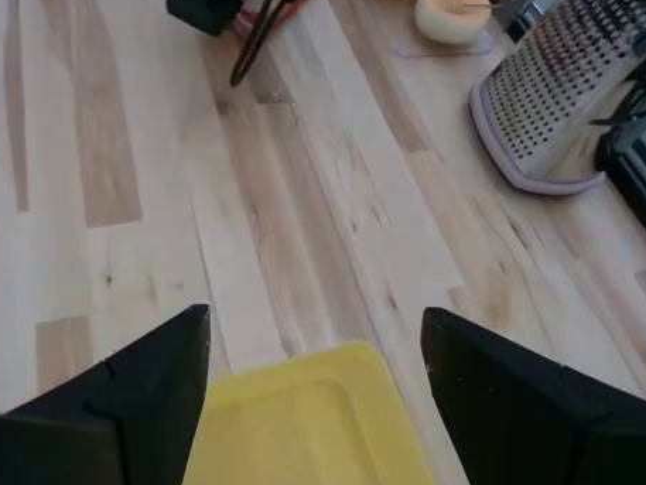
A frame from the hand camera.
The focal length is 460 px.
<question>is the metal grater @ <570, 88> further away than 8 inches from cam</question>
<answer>Yes</answer>
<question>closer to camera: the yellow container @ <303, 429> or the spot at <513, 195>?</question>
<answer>The yellow container @ <303, 429></answer>
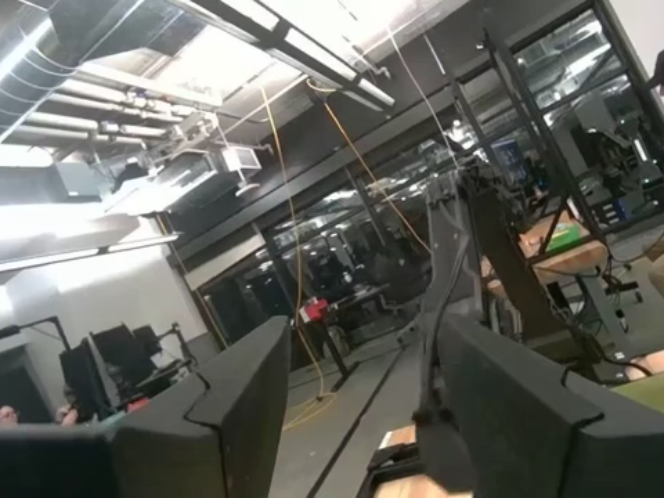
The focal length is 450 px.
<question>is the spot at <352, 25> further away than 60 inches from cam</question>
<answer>Yes</answer>
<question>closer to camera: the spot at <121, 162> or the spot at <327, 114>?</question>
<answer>The spot at <121, 162></answer>
